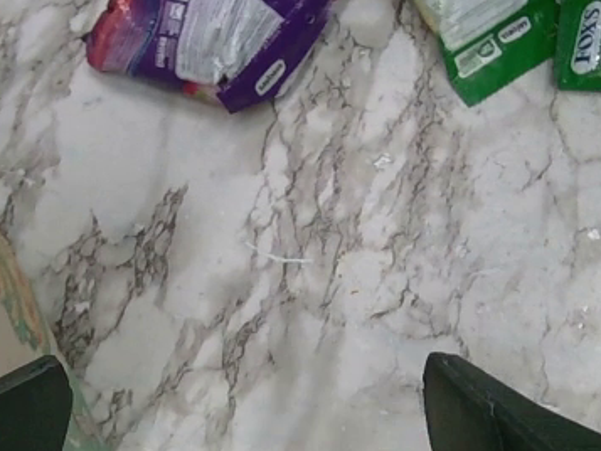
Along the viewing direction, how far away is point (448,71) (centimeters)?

40 centimeters

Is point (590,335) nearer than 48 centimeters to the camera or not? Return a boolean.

True

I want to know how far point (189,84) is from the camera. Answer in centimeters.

39 centimeters

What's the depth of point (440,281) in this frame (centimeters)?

37 centimeters

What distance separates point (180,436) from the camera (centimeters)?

35 centimeters

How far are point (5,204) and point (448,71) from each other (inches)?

11 inches

